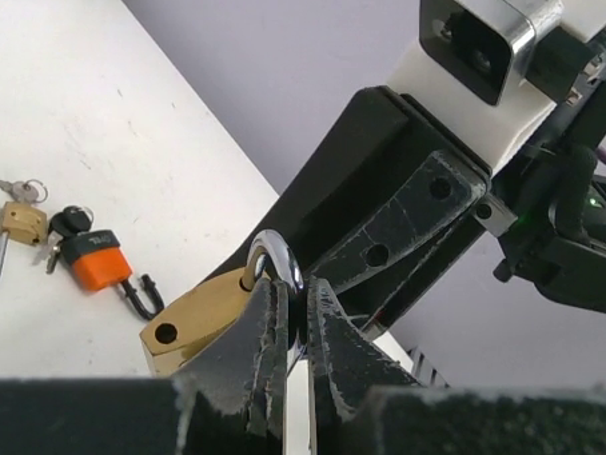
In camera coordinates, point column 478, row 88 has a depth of 0.191 m.
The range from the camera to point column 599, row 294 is 0.277 m.
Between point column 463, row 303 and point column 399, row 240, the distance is 0.603 m.
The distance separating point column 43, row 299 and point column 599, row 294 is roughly 0.350 m.
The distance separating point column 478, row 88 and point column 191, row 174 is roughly 0.455 m.
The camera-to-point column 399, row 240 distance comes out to 0.187 m.
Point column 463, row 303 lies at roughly 0.748 m from the camera.
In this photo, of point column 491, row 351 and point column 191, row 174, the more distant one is point column 491, row 351.
